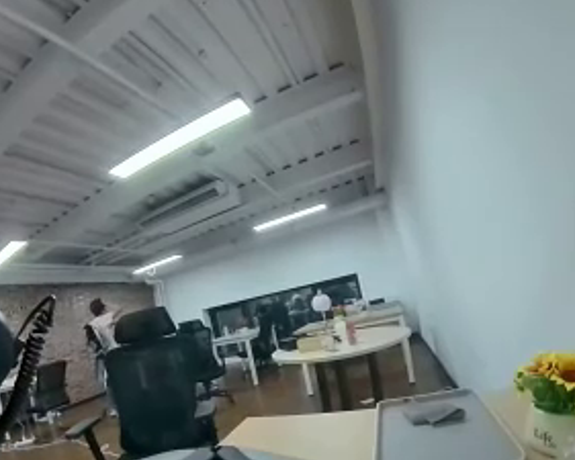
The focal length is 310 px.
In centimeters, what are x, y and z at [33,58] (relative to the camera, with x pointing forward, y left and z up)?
(155.1, 155.7, 123.1)

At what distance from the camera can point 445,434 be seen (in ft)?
1.749

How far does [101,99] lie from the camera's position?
223.8cm

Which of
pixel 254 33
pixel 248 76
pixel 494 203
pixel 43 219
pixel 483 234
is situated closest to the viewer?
pixel 494 203

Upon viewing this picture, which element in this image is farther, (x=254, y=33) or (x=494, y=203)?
(x=254, y=33)

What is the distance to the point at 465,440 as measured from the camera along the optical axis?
486 mm

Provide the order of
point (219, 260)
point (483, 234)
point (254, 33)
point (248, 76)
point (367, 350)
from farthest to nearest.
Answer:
point (219, 260) > point (248, 76) > point (254, 33) > point (367, 350) > point (483, 234)

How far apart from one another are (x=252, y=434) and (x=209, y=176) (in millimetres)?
3662

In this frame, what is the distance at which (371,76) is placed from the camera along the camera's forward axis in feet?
8.020

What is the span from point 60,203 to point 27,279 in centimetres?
157.8

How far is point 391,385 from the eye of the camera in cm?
284.5

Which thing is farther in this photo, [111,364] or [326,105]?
[326,105]

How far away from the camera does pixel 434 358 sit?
10.876 ft

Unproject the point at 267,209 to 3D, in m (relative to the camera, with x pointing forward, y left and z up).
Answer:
(4.968, 0.317, 0.329)

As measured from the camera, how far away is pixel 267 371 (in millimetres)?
4387

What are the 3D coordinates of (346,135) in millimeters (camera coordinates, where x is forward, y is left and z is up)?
(4157, -783, 1234)

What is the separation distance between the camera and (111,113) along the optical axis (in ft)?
7.995

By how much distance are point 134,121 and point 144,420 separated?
256.0cm

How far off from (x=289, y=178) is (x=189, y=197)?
4.797 feet

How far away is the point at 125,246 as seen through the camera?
14.252 feet

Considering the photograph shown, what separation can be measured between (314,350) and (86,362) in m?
4.271

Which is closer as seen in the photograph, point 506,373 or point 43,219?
point 506,373

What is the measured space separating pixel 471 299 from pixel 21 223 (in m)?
5.069
